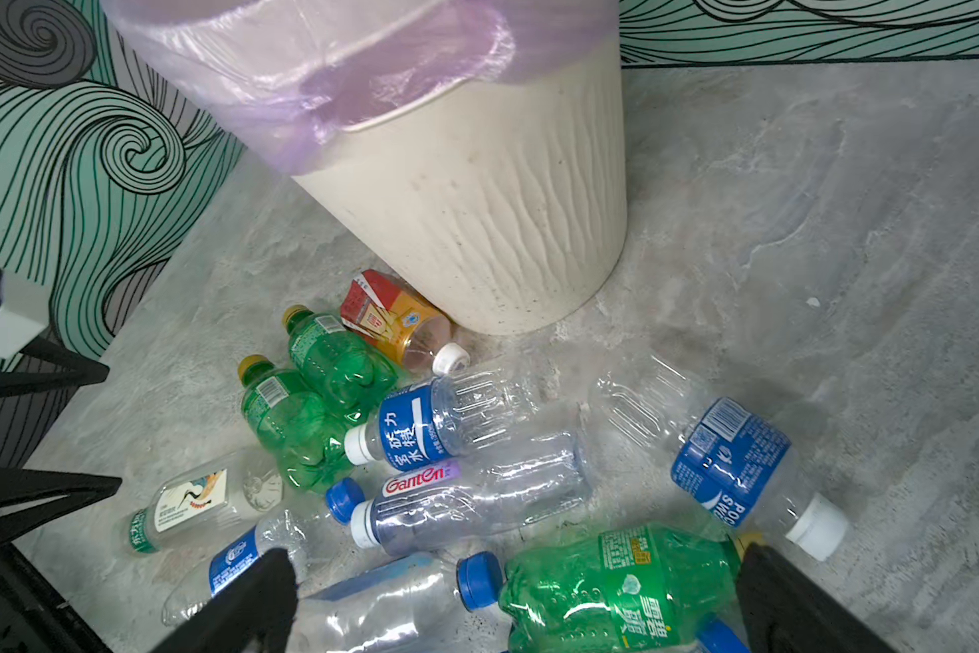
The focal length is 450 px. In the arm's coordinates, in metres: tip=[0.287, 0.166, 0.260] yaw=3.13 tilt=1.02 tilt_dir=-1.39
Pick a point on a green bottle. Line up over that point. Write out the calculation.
Green bottle: pixel (611, 594)
Going straight down, the gripper lands at: (611, 587)
Error right in the picture ≈ 0.000 m
Error up in the picture ≈ -0.004 m
Picture right, in the arm's axes = (cos(yaw), sin(yaw)) = (cos(3.13), sin(3.13)) = (-1.000, 0.012)
Picture up, in the arm's axes = (-sin(yaw), cos(yaw)) = (-0.012, -1.000)
Move = error right × picture right + error up × picture up = 0.000 × (-1.000, 0.012) + (-0.004) × (-0.012, -1.000) = (0.000, 0.004) m
Target = tip + move = (0.287, 0.166) + (0.000, 0.004) = (0.287, 0.170) m
Length of the move = √(0.000² + 0.004²) = 0.004 m
Already lined up (within 0.02 m)? 0.004 < 0.02, so yes
